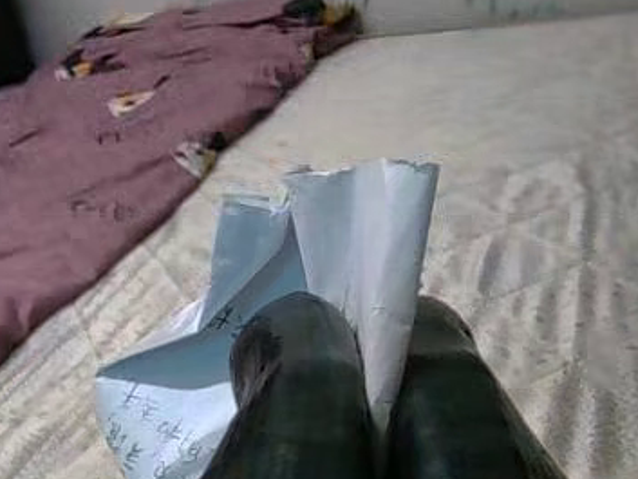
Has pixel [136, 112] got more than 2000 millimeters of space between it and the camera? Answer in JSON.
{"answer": false}
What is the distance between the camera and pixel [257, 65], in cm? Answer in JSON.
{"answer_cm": 122.3}
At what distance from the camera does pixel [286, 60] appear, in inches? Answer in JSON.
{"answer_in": 49.1}
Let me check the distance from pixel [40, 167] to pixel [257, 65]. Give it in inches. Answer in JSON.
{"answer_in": 15.4}
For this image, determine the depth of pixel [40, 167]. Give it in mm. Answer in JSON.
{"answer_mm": 1034}
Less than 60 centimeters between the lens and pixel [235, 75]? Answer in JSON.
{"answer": false}
